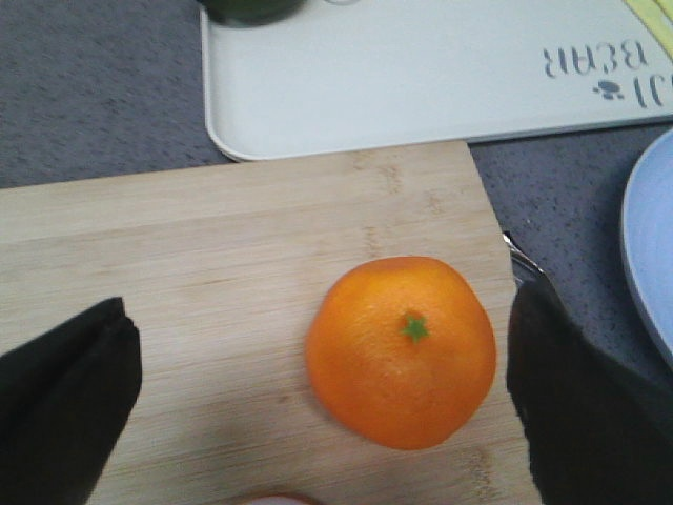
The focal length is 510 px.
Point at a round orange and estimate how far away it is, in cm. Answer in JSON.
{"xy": [401, 342], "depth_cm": 18.4}
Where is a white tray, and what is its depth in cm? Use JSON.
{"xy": [361, 74], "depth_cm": 35.1}
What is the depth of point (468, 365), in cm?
18.6
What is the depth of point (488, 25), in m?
0.385
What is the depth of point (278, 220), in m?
0.270
